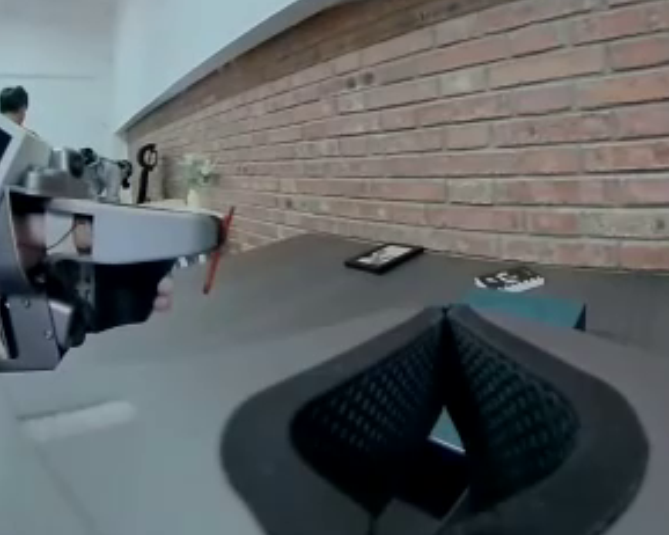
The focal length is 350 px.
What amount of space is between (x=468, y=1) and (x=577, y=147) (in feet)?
1.228

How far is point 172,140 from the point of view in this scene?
2411 millimetres

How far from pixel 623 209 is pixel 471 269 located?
31.3 centimetres

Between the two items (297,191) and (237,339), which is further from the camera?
(297,191)

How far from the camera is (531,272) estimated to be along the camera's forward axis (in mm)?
573

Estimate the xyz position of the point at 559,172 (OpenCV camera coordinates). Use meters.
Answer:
(0.387, -0.146, 0.509)

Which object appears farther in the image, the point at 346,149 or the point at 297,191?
the point at 297,191

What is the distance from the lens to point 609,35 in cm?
34.4

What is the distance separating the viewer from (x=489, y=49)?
520mm

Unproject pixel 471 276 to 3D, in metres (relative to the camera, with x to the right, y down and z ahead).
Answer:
(0.250, 0.027, 0.638)

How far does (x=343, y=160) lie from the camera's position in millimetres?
964

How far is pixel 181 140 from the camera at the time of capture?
2214 mm

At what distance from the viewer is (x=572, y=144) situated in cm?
47.0

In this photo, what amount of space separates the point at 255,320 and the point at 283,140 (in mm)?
749

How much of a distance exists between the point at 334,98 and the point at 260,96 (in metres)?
0.469

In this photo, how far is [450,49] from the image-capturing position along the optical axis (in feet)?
1.923
